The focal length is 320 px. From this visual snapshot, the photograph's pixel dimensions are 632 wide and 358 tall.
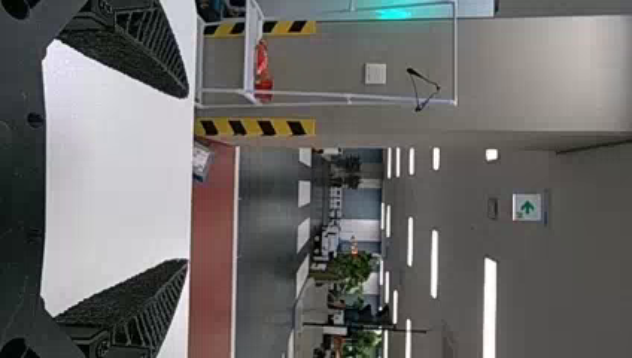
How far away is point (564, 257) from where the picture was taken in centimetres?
248.5

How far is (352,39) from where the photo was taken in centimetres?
196.1

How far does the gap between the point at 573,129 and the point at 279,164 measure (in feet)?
11.99

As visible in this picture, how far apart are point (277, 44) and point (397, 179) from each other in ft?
30.07

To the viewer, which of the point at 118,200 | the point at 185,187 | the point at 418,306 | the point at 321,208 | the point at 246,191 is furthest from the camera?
the point at 321,208

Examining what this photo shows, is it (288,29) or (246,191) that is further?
(246,191)

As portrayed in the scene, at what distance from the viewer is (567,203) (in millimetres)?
2456

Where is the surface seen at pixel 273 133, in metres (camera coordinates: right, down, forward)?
(-0.268, -0.277, 2.032)

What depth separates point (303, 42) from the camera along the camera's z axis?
199.4cm

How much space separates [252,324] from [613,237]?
11.039 ft

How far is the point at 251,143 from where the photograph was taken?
2.57m

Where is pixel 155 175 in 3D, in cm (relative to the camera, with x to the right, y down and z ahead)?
(-17.3, -0.3, 34.6)

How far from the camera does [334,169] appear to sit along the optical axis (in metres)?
12.31

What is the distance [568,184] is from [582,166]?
19.1 cm

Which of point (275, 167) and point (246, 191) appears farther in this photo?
point (275, 167)

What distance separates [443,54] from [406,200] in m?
7.61

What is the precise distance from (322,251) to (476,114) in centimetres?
785.4

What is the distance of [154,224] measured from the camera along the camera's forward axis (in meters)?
0.34

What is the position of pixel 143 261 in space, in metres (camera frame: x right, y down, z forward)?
(-0.177, 0.087, 0.330)

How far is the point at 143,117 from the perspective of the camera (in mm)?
324

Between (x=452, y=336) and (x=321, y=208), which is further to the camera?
(x=321, y=208)

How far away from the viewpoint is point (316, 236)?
31.946 feet

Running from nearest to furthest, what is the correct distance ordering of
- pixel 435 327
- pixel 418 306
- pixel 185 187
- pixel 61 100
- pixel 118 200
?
1. pixel 61 100
2. pixel 118 200
3. pixel 185 187
4. pixel 435 327
5. pixel 418 306
